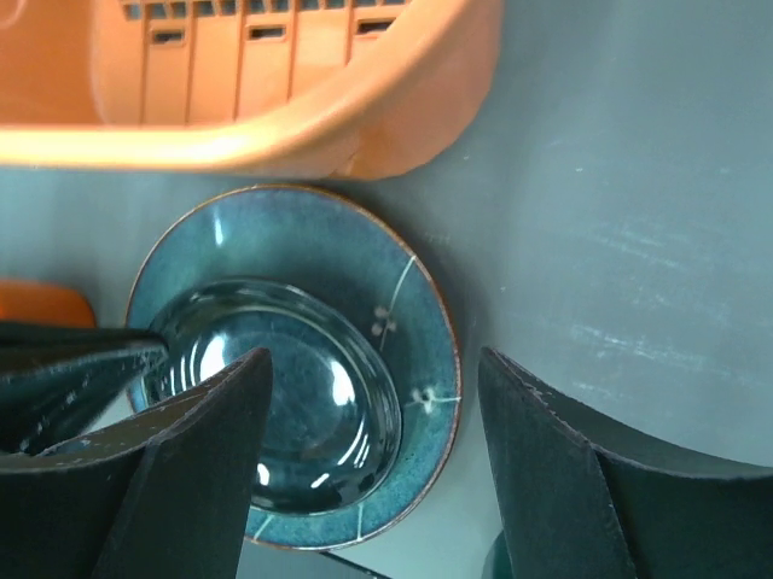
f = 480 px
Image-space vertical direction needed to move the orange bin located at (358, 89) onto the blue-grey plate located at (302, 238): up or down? down
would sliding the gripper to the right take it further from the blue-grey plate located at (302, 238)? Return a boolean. True
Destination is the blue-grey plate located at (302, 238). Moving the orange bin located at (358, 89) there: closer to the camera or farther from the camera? farther
